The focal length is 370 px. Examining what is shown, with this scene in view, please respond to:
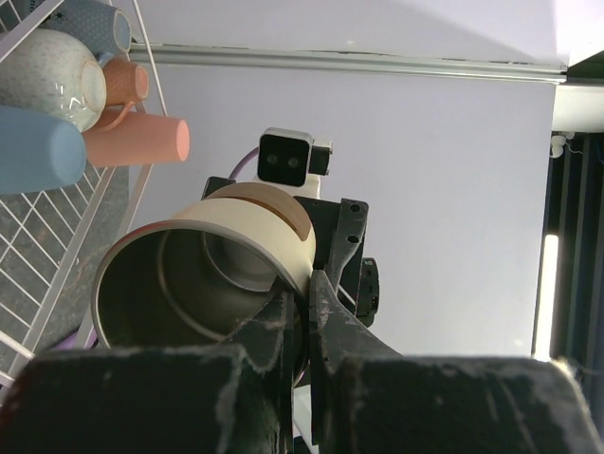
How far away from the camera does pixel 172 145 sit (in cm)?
52.1

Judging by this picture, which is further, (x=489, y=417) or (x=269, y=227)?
(x=269, y=227)

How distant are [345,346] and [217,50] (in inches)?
32.31

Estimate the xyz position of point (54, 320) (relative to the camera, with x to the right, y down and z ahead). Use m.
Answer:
(-0.357, 0.135, 0.534)

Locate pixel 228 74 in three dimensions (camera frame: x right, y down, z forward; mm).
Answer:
(-160, -330, 801)

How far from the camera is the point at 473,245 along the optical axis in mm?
846

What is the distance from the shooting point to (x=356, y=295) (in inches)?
10.24

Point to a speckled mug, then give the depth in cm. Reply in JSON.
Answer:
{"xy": [51, 79], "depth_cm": 33.1}

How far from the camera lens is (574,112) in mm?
1523

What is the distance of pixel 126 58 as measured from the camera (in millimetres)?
499

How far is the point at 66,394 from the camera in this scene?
3.2 centimetres

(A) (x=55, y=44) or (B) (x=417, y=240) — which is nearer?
(A) (x=55, y=44)

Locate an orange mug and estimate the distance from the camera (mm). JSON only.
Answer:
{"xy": [123, 85], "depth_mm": 468}

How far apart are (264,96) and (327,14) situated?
23.2cm

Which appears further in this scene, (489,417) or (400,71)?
(400,71)

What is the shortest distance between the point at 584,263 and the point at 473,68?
180.4cm

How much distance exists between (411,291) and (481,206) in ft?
0.83

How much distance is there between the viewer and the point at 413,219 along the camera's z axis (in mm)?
838

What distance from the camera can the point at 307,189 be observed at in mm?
312
